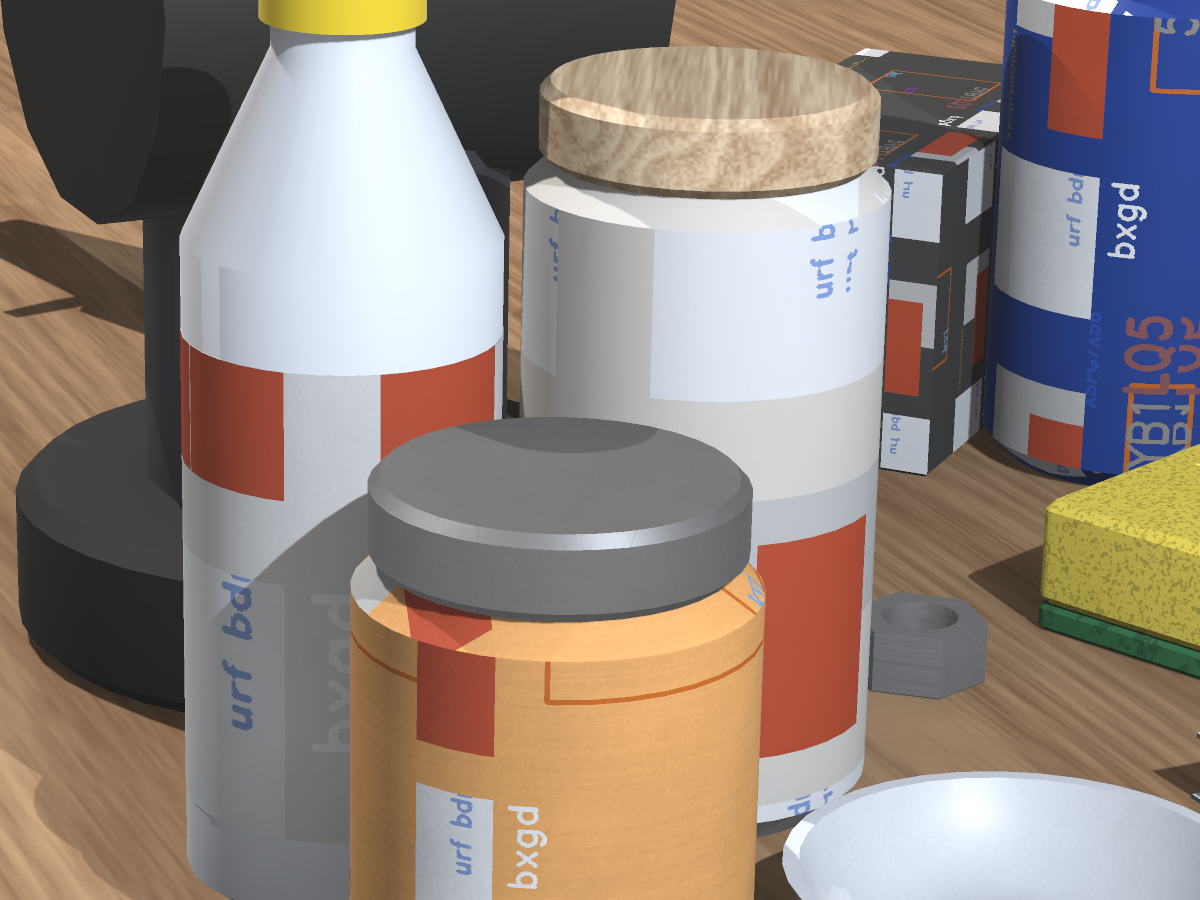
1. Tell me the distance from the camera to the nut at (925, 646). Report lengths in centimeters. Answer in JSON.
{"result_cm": 81.4}
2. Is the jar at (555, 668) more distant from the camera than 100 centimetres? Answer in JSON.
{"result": false}
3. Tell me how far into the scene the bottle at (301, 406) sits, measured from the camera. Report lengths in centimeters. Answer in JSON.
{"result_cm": 67.8}
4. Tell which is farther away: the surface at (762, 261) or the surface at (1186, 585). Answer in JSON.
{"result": "surface at (1186, 585)"}
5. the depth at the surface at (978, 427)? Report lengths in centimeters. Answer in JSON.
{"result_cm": 98.8}
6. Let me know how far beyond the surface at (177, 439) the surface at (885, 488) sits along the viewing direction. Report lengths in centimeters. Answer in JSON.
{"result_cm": 13.1}
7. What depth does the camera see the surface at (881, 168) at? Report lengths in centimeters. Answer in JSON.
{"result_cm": 93.6}
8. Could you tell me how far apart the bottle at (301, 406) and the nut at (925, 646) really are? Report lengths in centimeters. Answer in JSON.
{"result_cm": 18.9}
